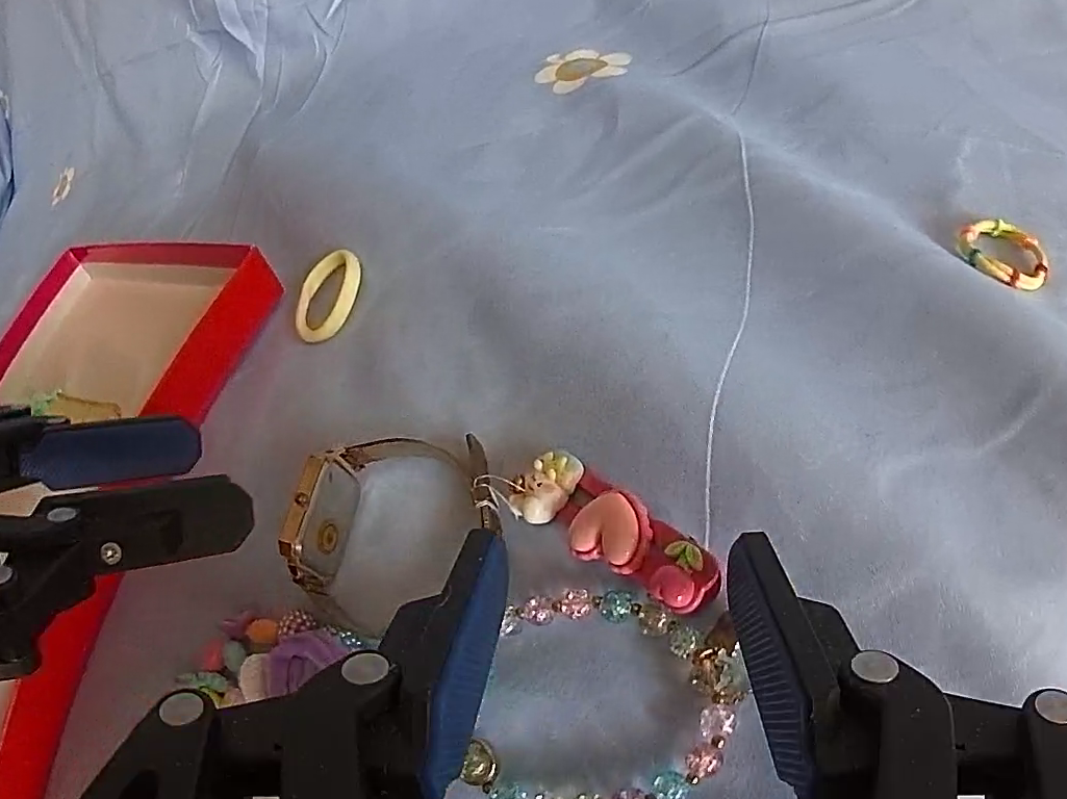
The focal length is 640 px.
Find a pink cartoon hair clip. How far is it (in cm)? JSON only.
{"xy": [611, 529], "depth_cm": 14.4}
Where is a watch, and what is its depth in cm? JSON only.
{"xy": [316, 523], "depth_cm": 16.0}
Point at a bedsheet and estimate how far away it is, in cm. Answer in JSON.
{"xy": [646, 11], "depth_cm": 28.6}
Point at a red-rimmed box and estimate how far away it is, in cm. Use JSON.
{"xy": [131, 327], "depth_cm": 26.7}
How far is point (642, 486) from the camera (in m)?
0.157
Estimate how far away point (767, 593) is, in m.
0.097
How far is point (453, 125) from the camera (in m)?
0.277
